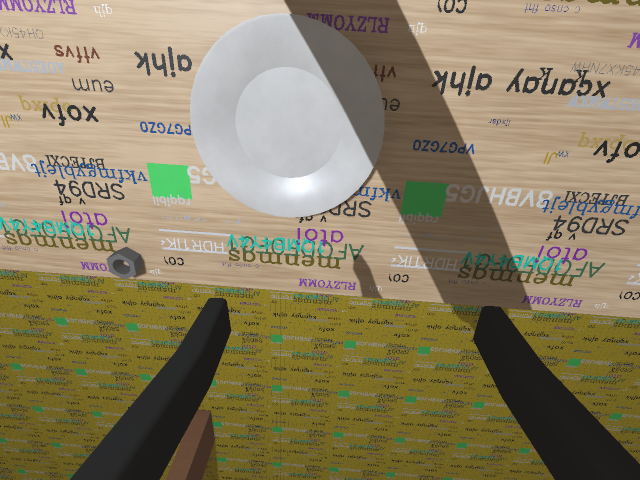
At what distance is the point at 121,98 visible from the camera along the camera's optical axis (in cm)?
33.6

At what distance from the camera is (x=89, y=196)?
15.25 inches

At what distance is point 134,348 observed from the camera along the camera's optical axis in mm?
1598

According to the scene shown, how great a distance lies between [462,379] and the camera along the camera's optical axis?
157.7cm

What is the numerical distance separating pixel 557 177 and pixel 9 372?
2.37m

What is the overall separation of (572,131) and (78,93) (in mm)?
475

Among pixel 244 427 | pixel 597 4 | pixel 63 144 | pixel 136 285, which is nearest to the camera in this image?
pixel 597 4

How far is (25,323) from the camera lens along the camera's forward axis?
1.56 meters

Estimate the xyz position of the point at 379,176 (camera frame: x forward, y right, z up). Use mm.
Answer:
(359, 62, 66)

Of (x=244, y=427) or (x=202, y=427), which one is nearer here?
(x=202, y=427)

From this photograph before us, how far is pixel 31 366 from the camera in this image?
169.6 centimetres

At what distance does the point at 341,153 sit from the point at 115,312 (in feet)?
5.00

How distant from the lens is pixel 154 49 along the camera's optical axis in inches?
12.37

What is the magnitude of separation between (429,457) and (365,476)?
1.298 feet

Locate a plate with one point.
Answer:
(287, 115)

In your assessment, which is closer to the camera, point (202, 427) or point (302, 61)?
point (302, 61)

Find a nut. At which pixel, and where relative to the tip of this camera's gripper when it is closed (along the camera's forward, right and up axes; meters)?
[123,268], offset (0.280, -0.253, -0.002)

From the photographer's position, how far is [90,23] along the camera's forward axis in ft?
1.01

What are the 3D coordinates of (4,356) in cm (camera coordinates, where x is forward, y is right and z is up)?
(167.2, -152.5, -56.3)
